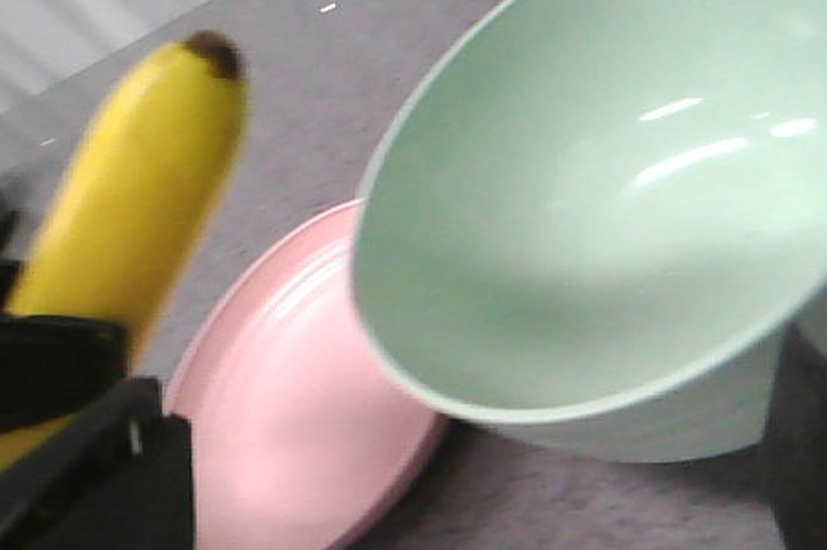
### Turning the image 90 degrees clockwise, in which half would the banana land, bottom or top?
top

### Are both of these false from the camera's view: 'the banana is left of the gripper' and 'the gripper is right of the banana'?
no

